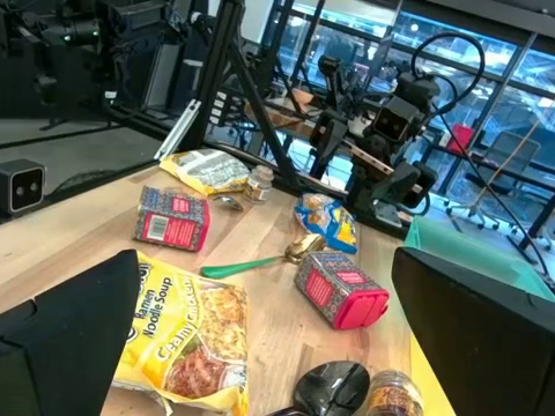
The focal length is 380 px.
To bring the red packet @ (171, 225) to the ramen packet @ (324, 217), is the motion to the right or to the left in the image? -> Right
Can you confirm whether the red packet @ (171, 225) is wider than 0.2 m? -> No
